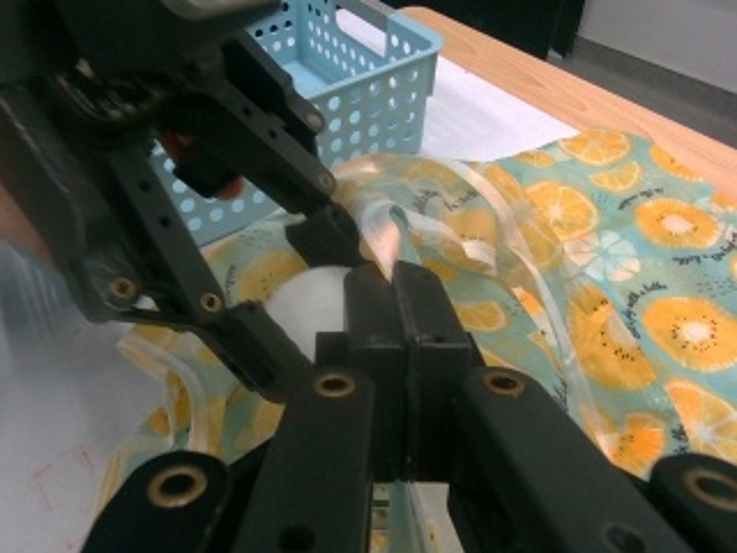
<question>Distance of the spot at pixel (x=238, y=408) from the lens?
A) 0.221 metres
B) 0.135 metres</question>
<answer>A</answer>
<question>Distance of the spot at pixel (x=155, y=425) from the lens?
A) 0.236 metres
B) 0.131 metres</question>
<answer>A</answer>
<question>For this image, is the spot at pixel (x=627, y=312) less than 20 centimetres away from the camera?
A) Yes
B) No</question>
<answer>B</answer>
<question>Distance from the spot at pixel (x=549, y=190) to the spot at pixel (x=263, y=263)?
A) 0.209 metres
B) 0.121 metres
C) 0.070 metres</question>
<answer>A</answer>
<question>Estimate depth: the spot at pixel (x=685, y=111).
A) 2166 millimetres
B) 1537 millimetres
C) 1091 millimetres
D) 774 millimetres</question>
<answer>B</answer>
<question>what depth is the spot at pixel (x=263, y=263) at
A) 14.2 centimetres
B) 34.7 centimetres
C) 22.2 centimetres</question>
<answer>C</answer>
